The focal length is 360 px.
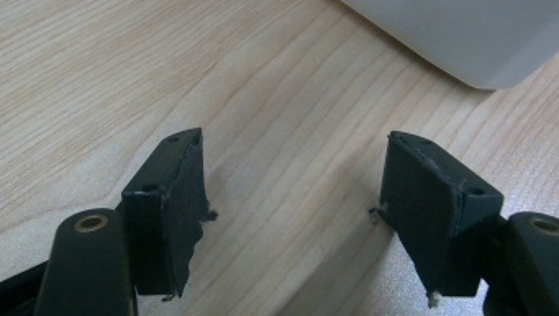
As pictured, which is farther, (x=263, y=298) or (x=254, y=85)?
(x=254, y=85)

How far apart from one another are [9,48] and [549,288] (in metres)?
0.17

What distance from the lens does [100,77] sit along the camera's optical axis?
0.12 meters

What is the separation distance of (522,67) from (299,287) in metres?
0.09

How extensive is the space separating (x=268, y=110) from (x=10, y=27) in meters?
0.11

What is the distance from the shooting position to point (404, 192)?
85mm

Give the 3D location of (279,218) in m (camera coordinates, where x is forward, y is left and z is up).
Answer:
(0.106, 0.000, -0.018)

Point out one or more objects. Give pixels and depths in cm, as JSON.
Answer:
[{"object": "counter", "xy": [38, 58], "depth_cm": 12.4}]

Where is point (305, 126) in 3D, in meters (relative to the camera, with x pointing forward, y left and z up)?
(0.119, -0.009, 0.010)

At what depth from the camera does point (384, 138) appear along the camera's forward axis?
0.12 meters

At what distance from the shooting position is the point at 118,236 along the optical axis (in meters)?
0.06

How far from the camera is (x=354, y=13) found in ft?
0.46

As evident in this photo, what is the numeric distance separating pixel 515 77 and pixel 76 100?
0.470ft

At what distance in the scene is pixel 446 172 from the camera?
72 millimetres

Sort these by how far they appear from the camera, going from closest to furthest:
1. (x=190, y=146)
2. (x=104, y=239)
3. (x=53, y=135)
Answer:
(x=104, y=239), (x=190, y=146), (x=53, y=135)

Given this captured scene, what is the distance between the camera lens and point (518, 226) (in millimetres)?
65

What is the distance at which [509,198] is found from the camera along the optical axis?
0.11 m

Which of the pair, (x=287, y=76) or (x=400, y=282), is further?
(x=287, y=76)
